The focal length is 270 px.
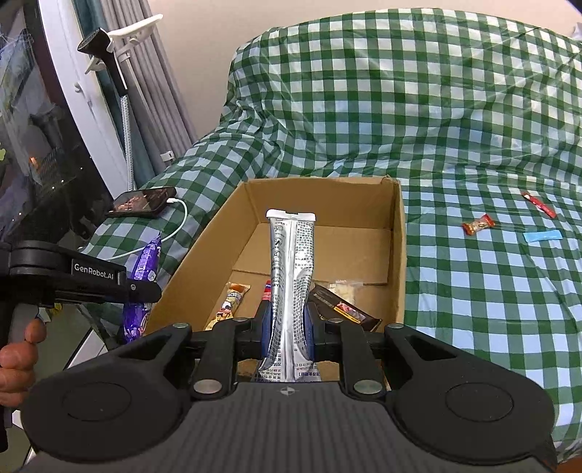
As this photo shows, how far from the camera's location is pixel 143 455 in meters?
0.032

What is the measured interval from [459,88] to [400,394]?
71.5 centimetres

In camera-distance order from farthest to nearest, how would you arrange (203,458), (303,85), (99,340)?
(99,340)
(303,85)
(203,458)

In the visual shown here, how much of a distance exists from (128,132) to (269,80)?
47.4 centimetres

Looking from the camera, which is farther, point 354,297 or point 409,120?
point 409,120

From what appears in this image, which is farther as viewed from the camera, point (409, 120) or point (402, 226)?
point (409, 120)

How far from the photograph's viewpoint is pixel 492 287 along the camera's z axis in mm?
349

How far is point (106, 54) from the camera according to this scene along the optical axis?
534 mm

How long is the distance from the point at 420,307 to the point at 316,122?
53.8 centimetres

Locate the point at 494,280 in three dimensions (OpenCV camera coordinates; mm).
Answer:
(347, 62, 357)

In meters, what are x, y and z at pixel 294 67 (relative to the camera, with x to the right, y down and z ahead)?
(0.016, -0.475, 0.627)

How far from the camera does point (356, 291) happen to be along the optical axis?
0.370 m

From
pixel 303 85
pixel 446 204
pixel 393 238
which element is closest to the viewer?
pixel 393 238

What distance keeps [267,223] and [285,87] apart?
1.313 feet

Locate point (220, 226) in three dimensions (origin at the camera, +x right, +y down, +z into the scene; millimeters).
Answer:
(-111, -27, 440)

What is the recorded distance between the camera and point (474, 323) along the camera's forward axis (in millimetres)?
317

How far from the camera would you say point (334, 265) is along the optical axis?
43.8 cm

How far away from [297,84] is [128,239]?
0.570 metres

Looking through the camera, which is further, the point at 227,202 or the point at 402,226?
the point at 227,202

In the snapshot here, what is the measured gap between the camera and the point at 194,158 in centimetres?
57.9

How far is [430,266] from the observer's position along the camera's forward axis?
42.1 centimetres

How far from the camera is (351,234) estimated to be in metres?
0.483

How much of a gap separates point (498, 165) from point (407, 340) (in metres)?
0.690
